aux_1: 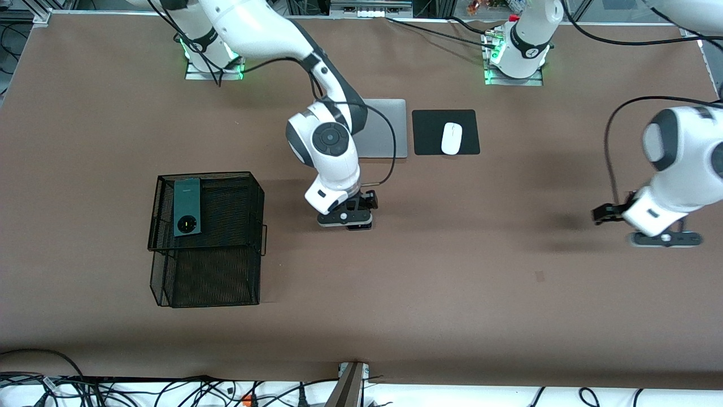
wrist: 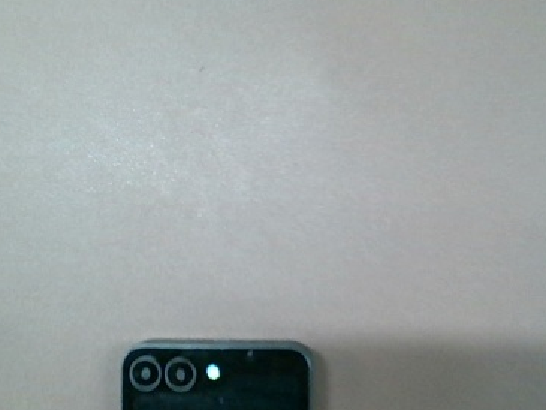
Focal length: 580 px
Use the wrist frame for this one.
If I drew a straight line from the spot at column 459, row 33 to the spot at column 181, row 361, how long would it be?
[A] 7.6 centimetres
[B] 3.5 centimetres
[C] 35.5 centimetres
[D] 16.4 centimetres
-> D
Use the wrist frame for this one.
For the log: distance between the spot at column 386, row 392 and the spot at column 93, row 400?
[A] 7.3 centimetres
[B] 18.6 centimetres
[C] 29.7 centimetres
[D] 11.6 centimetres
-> D
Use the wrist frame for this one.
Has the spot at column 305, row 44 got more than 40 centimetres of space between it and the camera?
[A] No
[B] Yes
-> A
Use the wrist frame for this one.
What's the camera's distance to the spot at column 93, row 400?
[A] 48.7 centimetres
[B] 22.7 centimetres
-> B
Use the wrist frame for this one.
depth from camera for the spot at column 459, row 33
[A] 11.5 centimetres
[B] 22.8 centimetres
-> B
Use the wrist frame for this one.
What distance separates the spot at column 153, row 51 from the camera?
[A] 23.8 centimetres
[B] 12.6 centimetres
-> A
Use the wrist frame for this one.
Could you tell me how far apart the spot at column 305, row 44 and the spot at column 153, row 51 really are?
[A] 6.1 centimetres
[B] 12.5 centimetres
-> A
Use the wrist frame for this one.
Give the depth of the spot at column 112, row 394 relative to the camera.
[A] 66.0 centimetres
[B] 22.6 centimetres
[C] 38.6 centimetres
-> B
